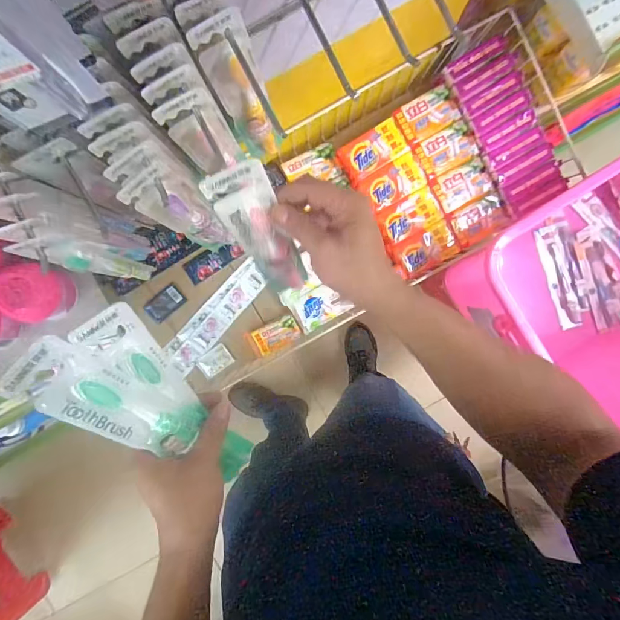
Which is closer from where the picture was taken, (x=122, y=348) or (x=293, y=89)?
(x=122, y=348)

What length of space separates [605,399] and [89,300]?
3.565ft

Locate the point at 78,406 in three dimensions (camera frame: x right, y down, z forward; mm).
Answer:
(-166, 69, 268)

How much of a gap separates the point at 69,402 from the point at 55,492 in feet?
6.767

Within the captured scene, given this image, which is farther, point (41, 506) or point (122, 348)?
point (41, 506)

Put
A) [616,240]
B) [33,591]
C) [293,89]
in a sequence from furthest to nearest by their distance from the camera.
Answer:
1. [33,591]
2. [616,240]
3. [293,89]

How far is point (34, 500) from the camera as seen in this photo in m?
1.745

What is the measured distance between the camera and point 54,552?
1.511 meters

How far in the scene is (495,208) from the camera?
669 millimetres

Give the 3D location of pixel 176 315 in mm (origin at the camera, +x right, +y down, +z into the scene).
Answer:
(-262, 11, 732)

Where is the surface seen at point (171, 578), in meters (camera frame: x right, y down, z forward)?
(-0.114, 0.220, 0.305)

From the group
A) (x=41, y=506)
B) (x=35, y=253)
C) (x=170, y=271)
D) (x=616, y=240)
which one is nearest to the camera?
(x=35, y=253)

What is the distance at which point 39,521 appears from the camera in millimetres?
1755

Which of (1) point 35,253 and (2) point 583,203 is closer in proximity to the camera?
(1) point 35,253

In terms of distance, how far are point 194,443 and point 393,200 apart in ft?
1.711

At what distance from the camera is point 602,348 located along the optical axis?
86.2 cm

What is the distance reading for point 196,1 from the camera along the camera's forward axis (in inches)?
11.55

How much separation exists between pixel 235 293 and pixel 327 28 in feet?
1.663

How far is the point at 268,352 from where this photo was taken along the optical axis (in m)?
0.726

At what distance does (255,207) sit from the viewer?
0.975 ft

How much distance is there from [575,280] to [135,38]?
905 millimetres

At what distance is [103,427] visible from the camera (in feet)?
0.935

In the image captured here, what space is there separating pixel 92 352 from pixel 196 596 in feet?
0.737
